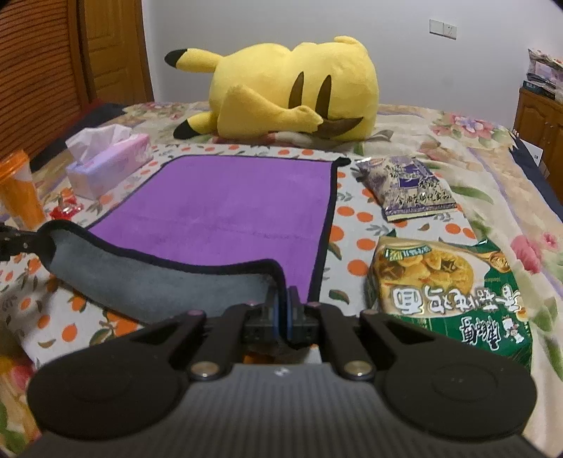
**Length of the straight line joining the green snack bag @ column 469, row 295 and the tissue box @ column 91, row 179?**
~50.7 cm

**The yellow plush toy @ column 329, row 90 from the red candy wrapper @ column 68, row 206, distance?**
~52.3 cm

